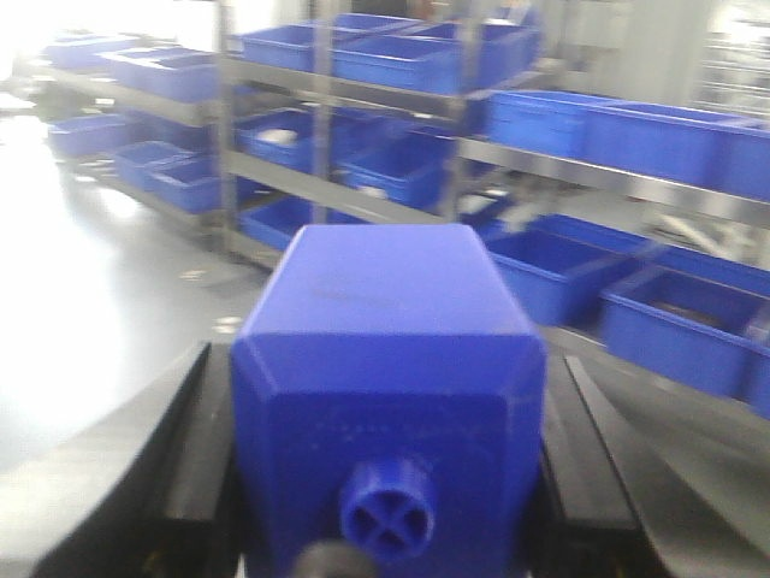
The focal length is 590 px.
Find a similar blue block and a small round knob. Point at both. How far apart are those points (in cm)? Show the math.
Similar blue block: pixel (385, 337), depth ≈ 8.0 cm
Small round knob: pixel (388, 517), depth ≈ 7.6 cm
Gap in the image plane ≈ 2.2 cm
Depth gap = 8.0 - 7.6 = 0.4 cm
Straight-line distance = √(gap in the image plane² + depth gap²) = √(2.2² + 0.4²) = 2.2 cm
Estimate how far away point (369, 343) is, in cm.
8.0
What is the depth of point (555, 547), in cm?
7.5
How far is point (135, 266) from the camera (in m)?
2.931
